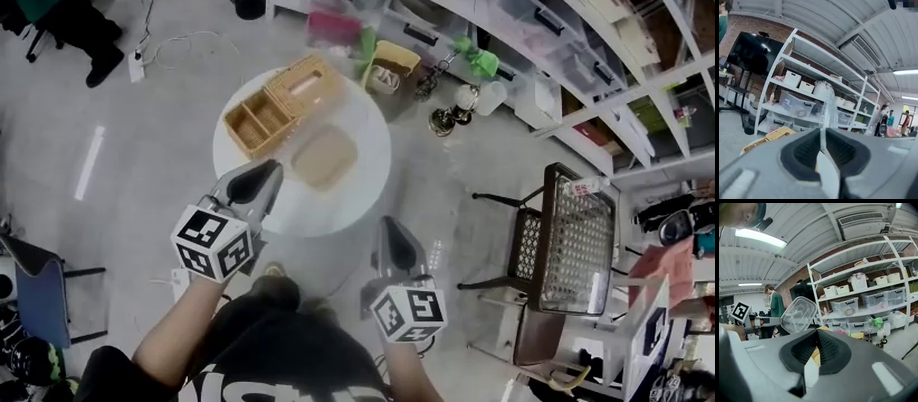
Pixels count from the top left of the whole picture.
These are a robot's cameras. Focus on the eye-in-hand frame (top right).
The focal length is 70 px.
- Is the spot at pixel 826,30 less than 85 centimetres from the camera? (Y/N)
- N
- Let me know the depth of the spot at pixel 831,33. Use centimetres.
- 151.5 centimetres
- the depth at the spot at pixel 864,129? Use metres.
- 2.151 metres
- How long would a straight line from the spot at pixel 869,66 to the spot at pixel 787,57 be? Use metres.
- 2.376 metres
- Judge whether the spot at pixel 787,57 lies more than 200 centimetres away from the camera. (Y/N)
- N
